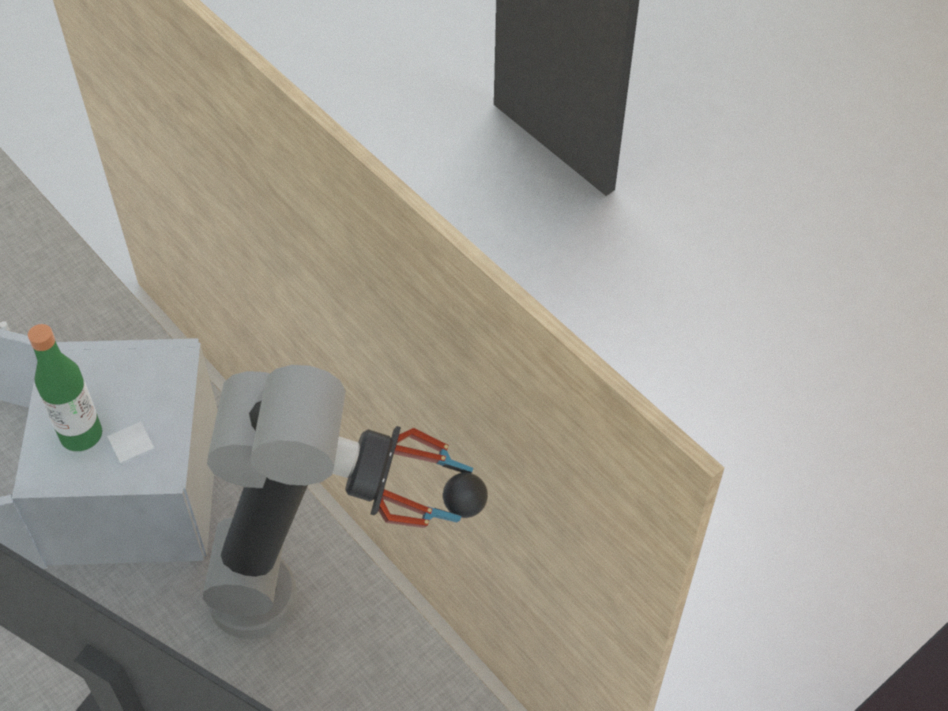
**How far does the camera sit from the ball seen at (465, 494) in feet?**
Somewhere near 5.5 ft.

**What's the range from the camera to the bottle seen at (64, 393) in feet?**
Roughly 5.9 ft from the viewpoint.

**Compute the norm of the vector from the bottle seen at (64, 393) to the tile seen at (130, 443). Use feet.**
Best guess: 0.5 ft.

**Give me the range from the camera to the tile seen at (130, 443). Use feet.**
6.2 ft.

**Give me the depth of pixel (471, 586). Use feet.**
Its depth is about 7.8 ft.

**please estimate depth for pixel (77, 539)
Use feet.**
Estimated at 6.4 ft.

